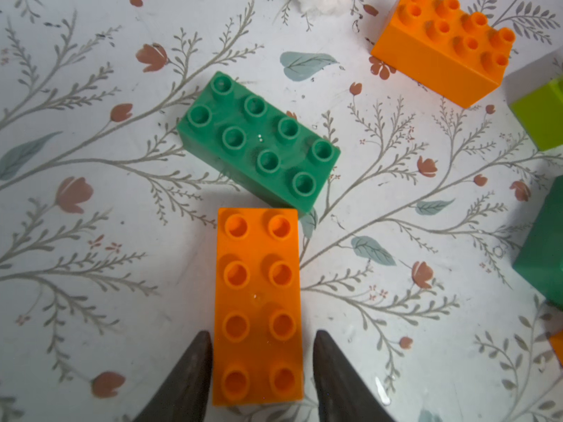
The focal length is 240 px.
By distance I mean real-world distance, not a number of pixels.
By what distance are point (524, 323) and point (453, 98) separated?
0.371ft

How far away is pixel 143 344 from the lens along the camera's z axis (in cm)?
9.0

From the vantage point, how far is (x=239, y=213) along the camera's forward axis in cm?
8.8

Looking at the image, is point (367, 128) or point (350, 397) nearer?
point (350, 397)

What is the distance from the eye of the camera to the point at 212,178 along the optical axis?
108mm

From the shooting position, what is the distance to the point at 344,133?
0.412ft

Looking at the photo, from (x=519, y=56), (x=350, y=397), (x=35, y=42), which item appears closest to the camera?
(x=350, y=397)

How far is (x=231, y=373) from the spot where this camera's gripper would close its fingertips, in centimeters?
2.4

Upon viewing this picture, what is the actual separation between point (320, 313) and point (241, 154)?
0.237 feet

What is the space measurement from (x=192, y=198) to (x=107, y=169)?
0.131 feet

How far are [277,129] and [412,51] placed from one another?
3.55 inches

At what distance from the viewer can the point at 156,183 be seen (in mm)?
103

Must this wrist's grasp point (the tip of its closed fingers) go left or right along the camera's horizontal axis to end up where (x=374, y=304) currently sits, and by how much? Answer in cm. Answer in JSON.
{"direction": "right", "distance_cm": 4.7}

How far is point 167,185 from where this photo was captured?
0.340ft

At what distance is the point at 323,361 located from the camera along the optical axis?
0.085 m

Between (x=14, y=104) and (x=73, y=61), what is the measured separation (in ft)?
0.105

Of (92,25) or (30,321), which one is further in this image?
(92,25)

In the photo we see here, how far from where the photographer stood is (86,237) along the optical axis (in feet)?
0.311

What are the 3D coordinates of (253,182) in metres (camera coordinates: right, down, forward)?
(-0.013, -0.012, 0.100)

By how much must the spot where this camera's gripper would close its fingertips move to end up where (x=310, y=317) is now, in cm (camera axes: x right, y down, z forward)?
(1.8, -0.7, 0.7)

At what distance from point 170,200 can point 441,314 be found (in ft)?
0.438

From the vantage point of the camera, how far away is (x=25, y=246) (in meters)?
0.090

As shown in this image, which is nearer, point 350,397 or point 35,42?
point 350,397

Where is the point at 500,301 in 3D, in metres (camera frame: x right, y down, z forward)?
(0.105, 0.041, 0.121)

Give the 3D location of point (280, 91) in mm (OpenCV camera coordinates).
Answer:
(-1, -59, 124)

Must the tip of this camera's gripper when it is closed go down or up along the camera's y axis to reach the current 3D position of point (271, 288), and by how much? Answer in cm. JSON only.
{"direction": "up", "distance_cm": 2.4}

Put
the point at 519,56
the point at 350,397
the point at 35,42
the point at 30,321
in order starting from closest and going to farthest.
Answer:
1. the point at 350,397
2. the point at 30,321
3. the point at 35,42
4. the point at 519,56
